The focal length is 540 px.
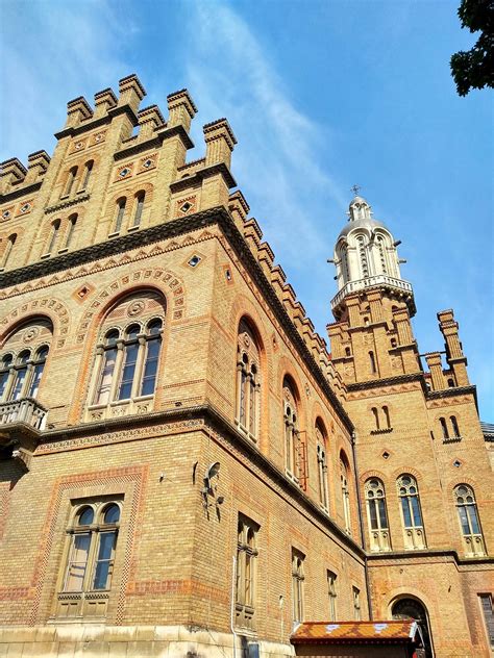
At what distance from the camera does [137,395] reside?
13.1 metres

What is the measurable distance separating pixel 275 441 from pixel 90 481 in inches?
245

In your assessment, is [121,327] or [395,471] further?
[395,471]

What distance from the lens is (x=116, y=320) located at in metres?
14.8

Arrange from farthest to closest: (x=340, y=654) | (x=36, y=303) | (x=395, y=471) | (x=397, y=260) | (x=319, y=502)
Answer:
(x=397, y=260) > (x=395, y=471) > (x=319, y=502) > (x=36, y=303) > (x=340, y=654)

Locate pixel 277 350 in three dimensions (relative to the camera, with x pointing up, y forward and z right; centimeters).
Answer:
(-71, 1812, 103)

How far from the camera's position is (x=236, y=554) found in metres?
11.9

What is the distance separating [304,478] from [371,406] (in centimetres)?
958

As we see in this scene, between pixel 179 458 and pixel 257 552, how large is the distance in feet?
12.8

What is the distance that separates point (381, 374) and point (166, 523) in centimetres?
1887

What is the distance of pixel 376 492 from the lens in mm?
24766

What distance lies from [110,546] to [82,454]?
7.33ft

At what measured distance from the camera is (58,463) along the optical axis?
487 inches

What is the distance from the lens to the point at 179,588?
9.71 meters

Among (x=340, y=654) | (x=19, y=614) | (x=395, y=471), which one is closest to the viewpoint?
(x=19, y=614)

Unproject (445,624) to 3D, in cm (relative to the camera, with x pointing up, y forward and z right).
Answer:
(-1119, 2058, 752)

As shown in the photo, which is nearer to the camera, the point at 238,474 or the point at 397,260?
the point at 238,474

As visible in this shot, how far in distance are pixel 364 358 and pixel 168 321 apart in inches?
663

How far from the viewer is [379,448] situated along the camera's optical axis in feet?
83.7

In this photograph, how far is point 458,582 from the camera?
21875mm

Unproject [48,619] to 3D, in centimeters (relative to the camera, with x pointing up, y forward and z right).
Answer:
(-570, 1063, -389)

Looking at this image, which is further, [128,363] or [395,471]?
[395,471]

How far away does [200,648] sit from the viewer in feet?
30.9
